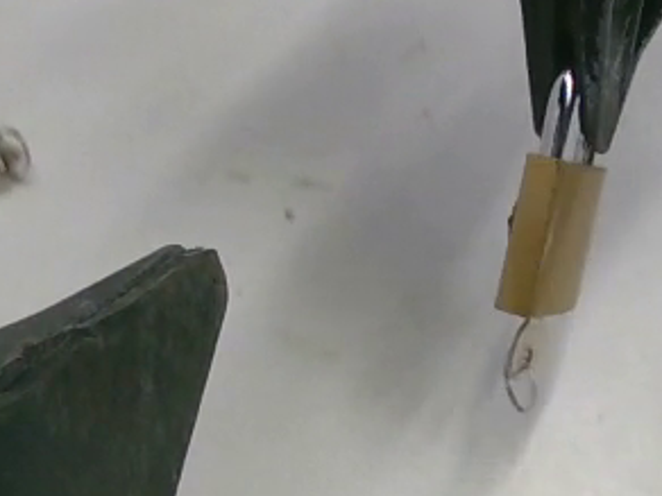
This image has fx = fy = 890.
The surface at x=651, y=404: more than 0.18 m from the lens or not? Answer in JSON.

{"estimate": true}

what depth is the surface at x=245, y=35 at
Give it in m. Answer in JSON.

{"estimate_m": 0.389}

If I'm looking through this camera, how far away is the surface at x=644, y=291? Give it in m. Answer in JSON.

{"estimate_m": 0.294}

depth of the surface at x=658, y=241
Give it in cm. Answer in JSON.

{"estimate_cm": 30.6}

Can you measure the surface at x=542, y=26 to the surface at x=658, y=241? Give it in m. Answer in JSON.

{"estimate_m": 0.130}

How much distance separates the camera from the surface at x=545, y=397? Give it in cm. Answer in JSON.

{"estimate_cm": 27.4}

